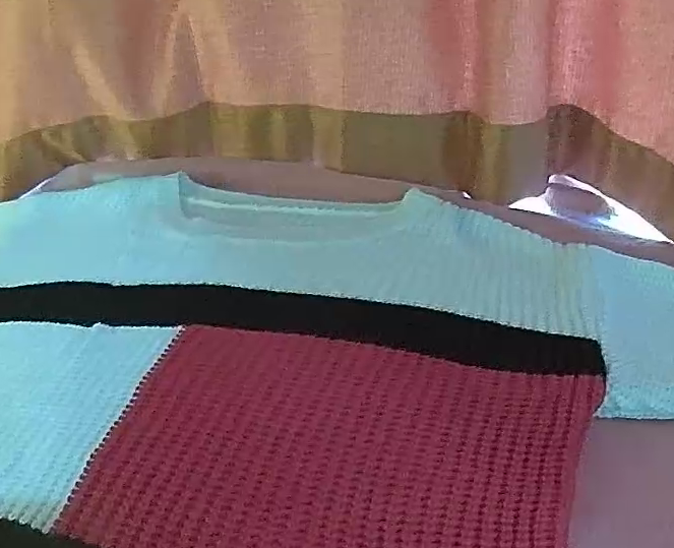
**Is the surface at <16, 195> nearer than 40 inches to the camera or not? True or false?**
True

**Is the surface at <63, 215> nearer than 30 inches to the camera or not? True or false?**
True

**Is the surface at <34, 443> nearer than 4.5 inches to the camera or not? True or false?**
False

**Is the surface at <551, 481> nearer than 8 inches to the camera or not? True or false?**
False

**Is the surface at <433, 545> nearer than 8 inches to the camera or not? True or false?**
False

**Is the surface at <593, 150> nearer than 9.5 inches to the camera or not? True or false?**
False

